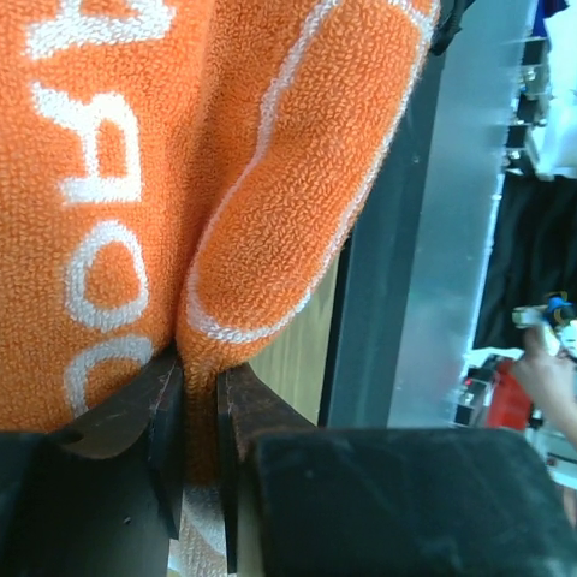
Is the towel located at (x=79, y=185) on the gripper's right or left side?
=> left
